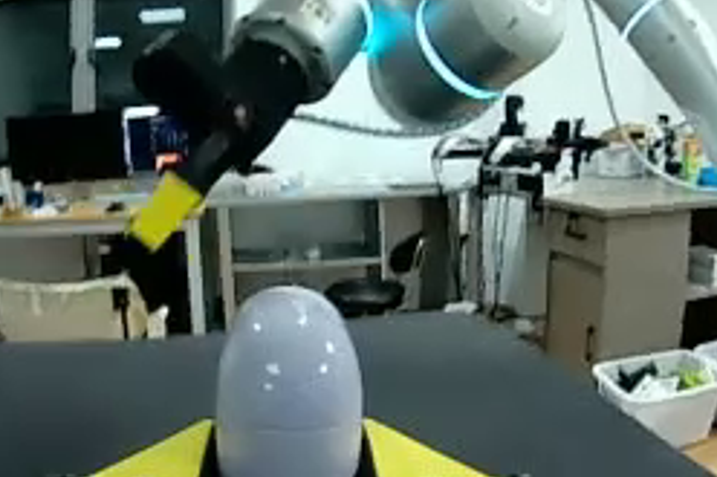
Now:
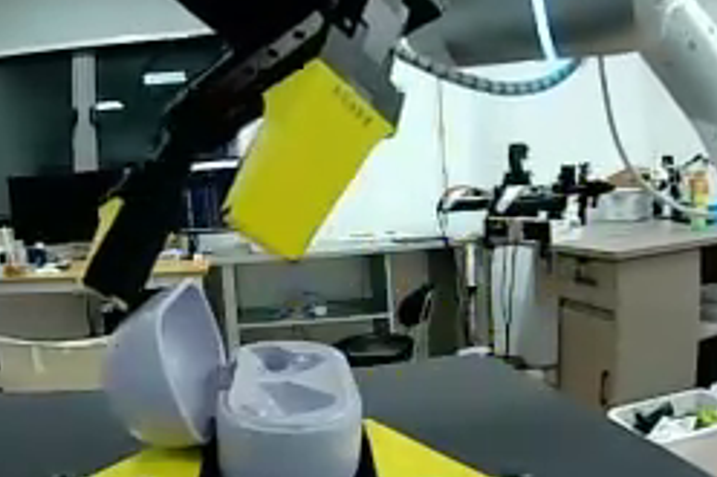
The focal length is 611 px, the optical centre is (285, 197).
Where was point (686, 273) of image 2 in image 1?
[675, 234]
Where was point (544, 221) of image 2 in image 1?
[537, 173]
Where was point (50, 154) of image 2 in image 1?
[48, 92]
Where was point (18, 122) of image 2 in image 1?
[16, 61]
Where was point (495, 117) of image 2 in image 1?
hidden
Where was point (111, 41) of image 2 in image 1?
out of view
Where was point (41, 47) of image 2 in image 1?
out of view
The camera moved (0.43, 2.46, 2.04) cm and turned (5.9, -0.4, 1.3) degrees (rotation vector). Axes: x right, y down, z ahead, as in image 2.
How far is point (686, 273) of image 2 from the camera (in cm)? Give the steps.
Match in image 1: (675, 234)
Lens distortion: too large to triangulate
Estimated depth ≈ 161.6 cm
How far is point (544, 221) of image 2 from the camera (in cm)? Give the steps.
Match in image 1: (537, 173)
Lens distortion: too large to triangulate
Estimated depth ≈ 198.1 cm
